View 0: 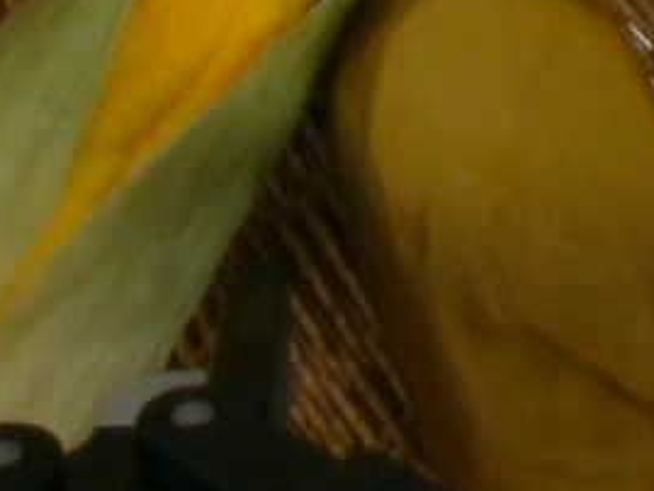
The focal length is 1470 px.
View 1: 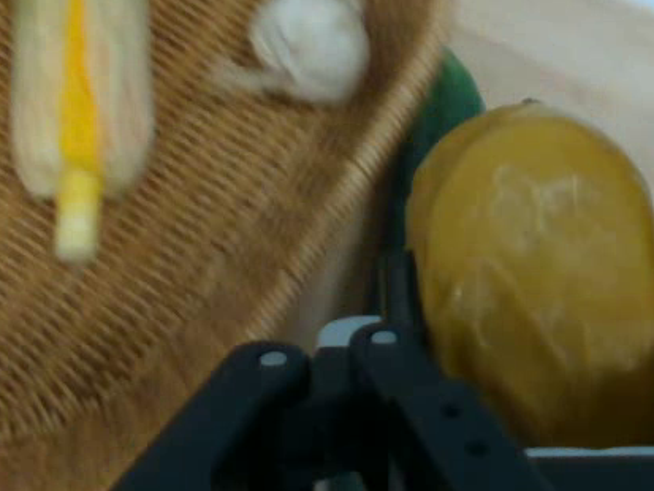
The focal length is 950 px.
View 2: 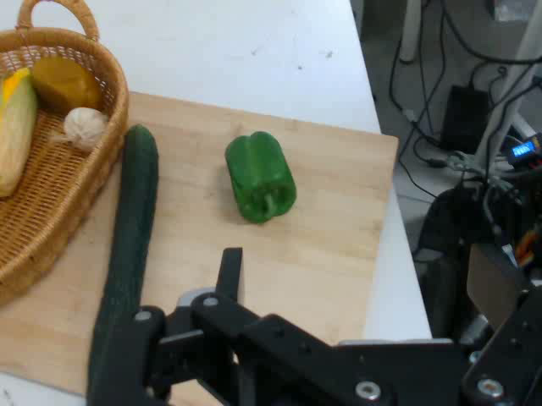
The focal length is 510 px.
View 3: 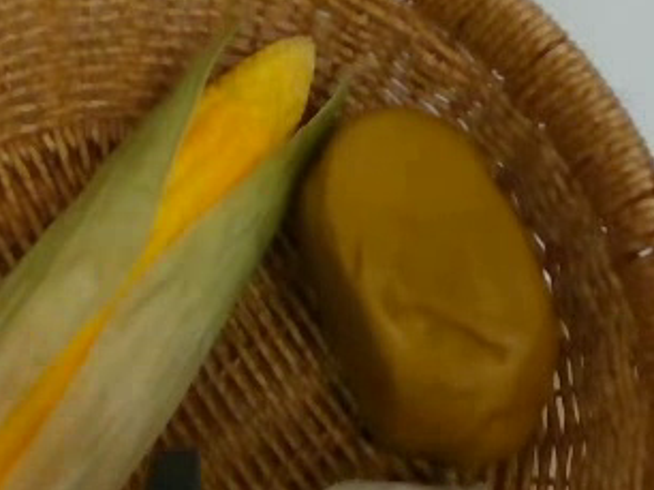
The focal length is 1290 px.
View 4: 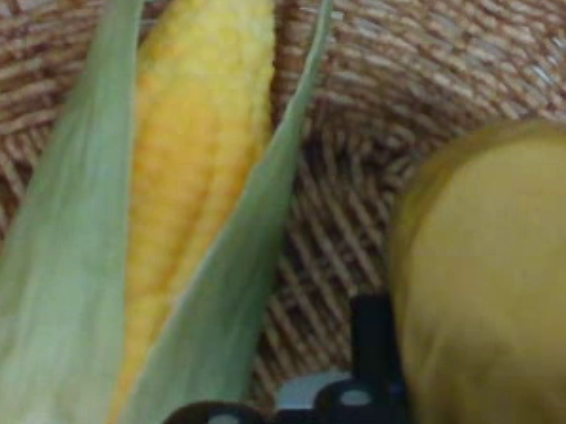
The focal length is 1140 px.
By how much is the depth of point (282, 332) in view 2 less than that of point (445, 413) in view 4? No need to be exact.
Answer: 4 centimetres.
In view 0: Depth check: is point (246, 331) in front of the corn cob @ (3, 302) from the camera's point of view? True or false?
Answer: True.
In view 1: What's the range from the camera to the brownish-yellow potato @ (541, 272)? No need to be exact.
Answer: Approximately 16 centimetres.
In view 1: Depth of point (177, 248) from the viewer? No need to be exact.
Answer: Approximately 41 centimetres.
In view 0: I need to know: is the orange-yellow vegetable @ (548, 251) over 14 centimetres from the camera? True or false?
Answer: True.
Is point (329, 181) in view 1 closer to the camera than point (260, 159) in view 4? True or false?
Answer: False.
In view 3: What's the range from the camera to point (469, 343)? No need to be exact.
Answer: Approximately 30 centimetres.
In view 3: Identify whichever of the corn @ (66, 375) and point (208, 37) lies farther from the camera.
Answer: Point (208, 37).
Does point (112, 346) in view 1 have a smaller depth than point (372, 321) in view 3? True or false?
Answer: False.
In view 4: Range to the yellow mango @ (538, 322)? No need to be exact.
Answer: Approximately 16 centimetres.
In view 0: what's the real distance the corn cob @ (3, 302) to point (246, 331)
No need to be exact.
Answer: Approximately 5 centimetres.
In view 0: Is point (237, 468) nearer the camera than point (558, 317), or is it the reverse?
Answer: Point (237, 468).
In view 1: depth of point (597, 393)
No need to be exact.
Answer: Approximately 15 centimetres.
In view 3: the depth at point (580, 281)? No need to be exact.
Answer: Approximately 33 centimetres.
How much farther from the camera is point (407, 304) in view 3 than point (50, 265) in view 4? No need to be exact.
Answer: 11 centimetres.
